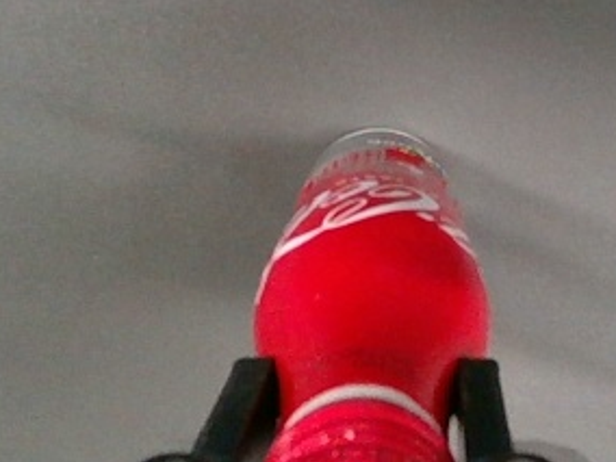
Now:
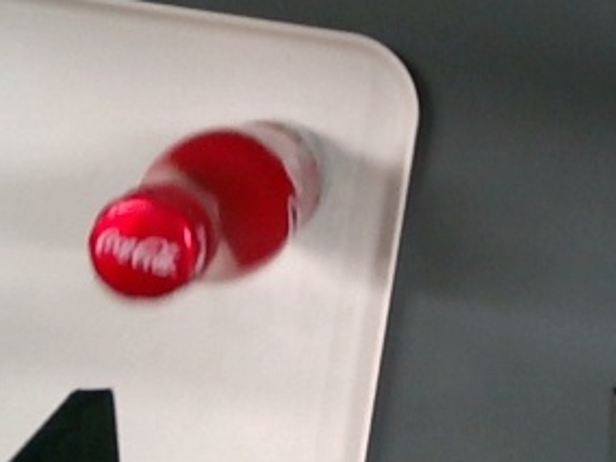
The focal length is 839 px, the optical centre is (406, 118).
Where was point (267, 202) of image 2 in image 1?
moved
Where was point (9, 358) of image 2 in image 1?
out of view
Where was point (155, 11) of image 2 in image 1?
out of view
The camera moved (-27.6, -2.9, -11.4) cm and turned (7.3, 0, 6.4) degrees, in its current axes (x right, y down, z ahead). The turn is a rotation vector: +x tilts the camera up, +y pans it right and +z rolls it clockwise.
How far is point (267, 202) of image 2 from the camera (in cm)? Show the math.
Match in image 1: it moved, so can't triangulate
Depth: about 26.2 cm
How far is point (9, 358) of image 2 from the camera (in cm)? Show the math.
Match in image 1: out of view, so can't triangulate
Depth: about 37.7 cm
